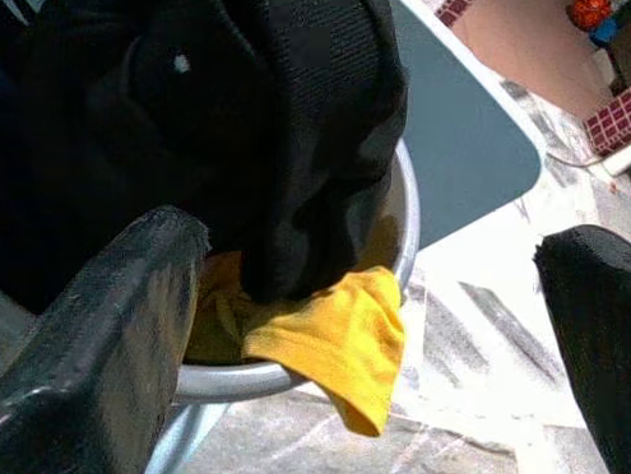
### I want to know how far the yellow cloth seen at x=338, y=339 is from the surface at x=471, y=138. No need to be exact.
25 cm

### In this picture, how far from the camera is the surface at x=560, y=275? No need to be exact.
9 cm

